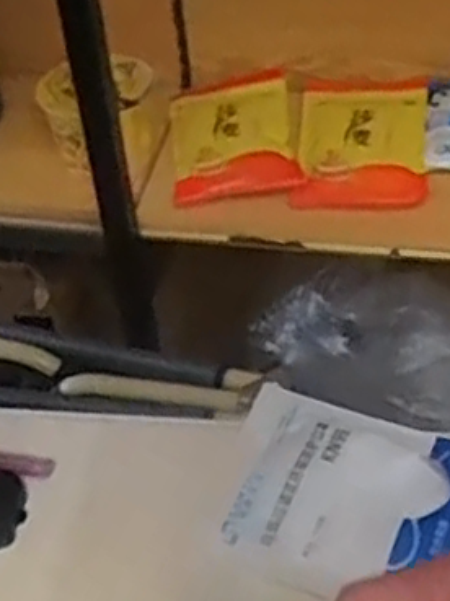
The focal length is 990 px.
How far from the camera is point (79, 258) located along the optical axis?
1205 millimetres

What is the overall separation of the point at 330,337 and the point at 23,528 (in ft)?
2.098

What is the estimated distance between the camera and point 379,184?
109.3 cm

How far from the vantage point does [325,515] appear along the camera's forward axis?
589 mm

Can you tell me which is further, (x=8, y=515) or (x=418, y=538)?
(x=8, y=515)

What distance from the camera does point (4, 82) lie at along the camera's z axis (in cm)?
125.9

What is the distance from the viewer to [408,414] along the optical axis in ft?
3.862

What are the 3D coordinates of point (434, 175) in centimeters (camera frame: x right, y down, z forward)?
(23.4, -14.0, 109.9)

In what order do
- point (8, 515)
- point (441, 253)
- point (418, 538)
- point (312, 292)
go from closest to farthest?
point (418, 538), point (8, 515), point (441, 253), point (312, 292)

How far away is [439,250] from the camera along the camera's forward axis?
1.038 m

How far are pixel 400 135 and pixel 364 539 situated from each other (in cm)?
65.8

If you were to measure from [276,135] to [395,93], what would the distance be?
0.167m

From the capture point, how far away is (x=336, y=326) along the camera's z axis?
1203 mm

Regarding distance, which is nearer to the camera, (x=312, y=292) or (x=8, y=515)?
(x=8, y=515)

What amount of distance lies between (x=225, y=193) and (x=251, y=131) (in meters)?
0.086

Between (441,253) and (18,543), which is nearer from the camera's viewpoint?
(18,543)

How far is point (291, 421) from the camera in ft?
2.125

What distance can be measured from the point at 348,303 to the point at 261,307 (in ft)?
0.431

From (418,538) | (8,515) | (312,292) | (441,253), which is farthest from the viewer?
(312,292)

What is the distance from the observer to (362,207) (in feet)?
3.540

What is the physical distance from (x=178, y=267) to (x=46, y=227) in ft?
0.759

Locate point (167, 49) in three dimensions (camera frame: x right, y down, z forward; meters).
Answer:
(-0.078, -0.337, 1.323)

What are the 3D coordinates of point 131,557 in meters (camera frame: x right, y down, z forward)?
(-0.057, 0.156, 0.605)
